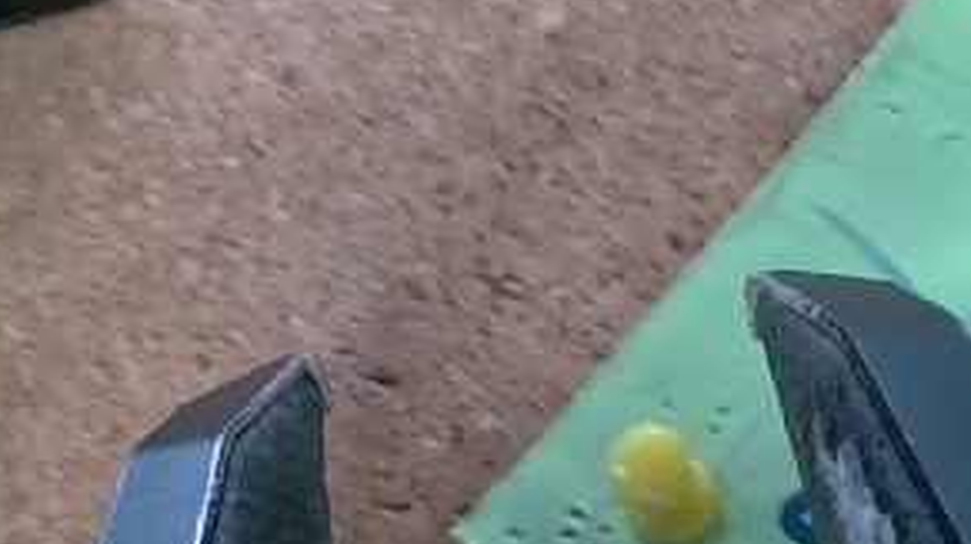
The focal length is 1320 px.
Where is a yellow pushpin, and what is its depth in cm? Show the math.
Position in the image: (665, 482)
Opposite edges: (634, 425), (693, 542)
Size in pixels = √((693 − 634)² + (542 − 425)²) = 131 px
Real size ≈ 1.1 cm
Depth = focal length × real size ÷ size in pixels = 1320 × 1.1 ÷ 131 = 11.1 cm
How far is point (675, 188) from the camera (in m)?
0.126
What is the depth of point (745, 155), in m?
0.125
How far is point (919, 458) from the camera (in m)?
0.076
